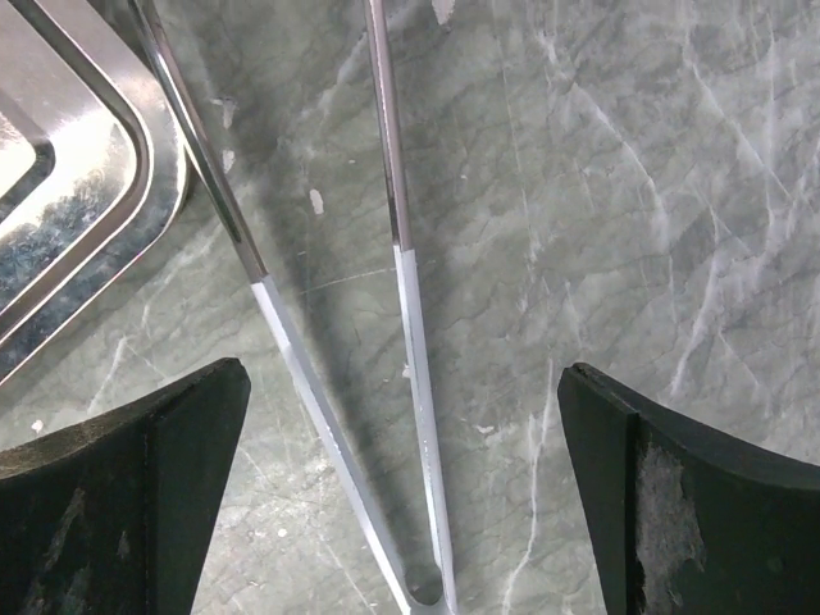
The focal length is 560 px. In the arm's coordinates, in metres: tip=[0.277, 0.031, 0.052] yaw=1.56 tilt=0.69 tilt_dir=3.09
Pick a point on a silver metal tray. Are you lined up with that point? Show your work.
Silver metal tray: pixel (31, 165)
Where the gripper would land if it went straight down: (403, 333)
Error right in the picture: about -0.122 m
Error up in the picture: about 0.058 m
Picture right, in the arm's axes = (cos(yaw), sin(yaw)) = (cos(1.56), sin(1.56)) = (0.011, 1.000)
Picture up, in the arm's axes = (-sin(yaw), cos(yaw)) = (-1.000, 0.011)
Move = error right * picture right + error up * picture up = -0.122 * (0.011, 1.000) + 0.058 * (-1.000, 0.011) = (-0.059, -0.121) m
Target = tip + move = (0.277, 0.031) + (-0.059, -0.121) = (0.218, -0.090) m
Distance to move = sqrt((-0.059)^2 + (-0.121)^2) = 0.135 m
Lined up (within 0.02 m)? 0.135 >= 0.02, so no
